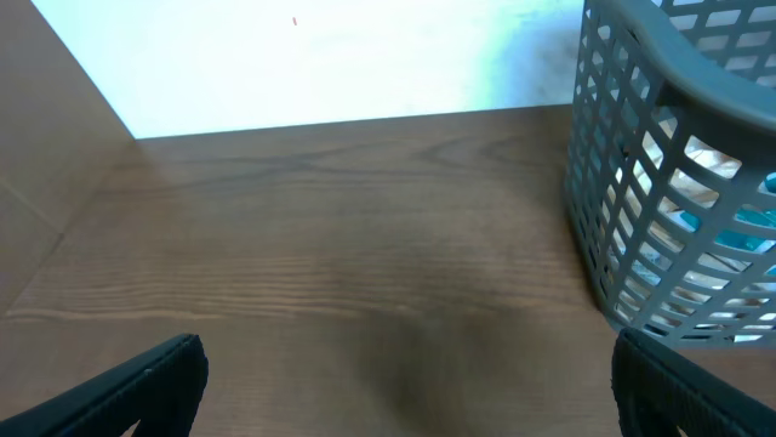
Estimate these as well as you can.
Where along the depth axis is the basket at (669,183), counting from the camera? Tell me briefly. 22.3 centimetres from the camera.
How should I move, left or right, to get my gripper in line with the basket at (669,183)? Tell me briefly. Right for the basket at (669,183).
